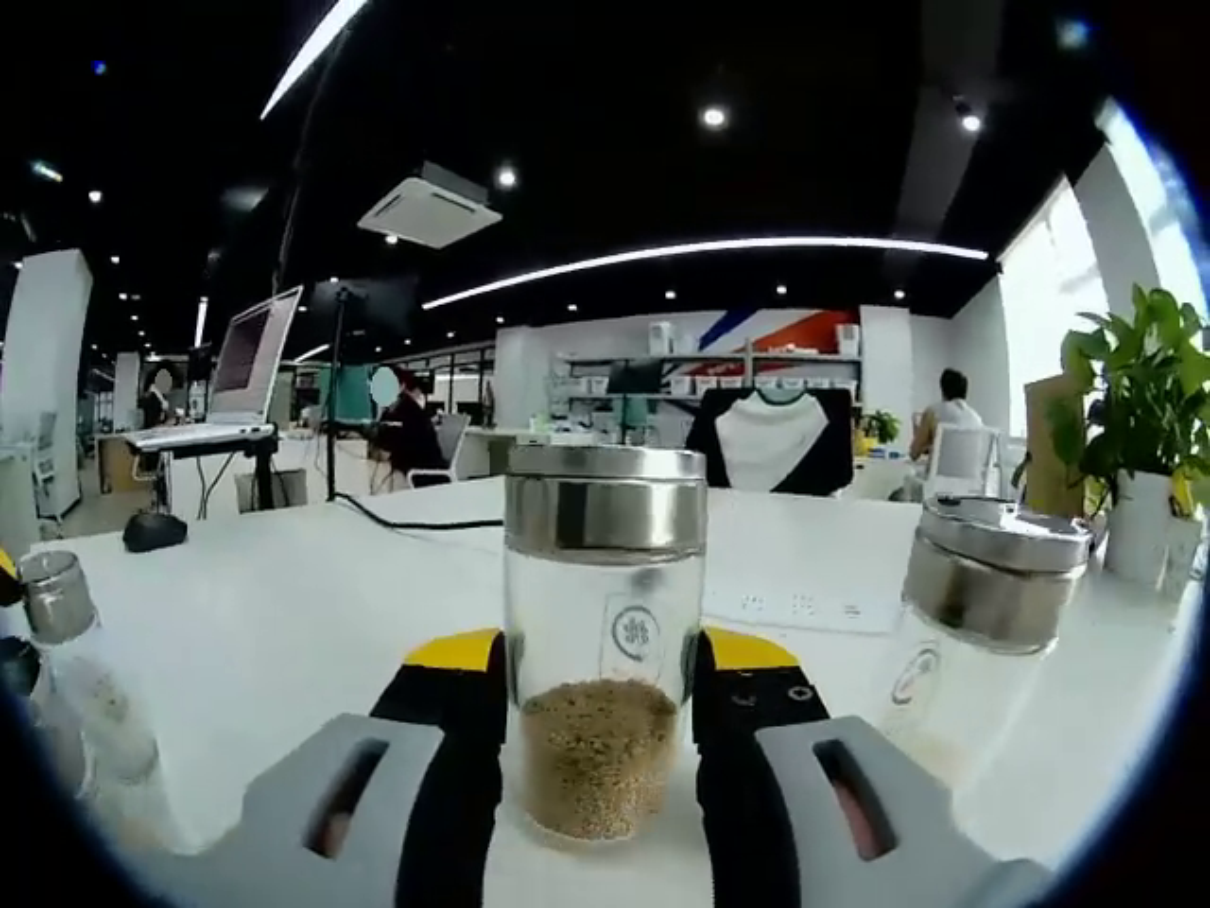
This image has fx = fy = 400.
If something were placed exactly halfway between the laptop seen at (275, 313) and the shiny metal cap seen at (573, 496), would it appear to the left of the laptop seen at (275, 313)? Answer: No.
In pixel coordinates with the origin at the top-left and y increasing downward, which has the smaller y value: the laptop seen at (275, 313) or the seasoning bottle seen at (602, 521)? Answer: The laptop.
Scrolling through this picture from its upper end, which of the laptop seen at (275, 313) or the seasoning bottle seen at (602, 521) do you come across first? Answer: The laptop.
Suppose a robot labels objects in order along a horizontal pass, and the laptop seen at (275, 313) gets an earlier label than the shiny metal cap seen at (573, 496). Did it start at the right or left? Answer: Left.
